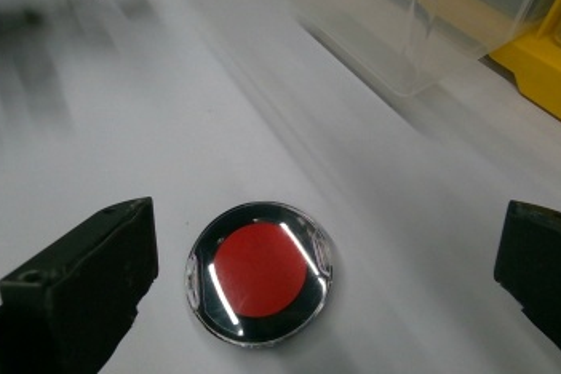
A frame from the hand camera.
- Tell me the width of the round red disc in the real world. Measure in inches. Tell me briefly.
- About 1.4 inches.
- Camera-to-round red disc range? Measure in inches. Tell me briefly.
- Close to 5.7 inches.
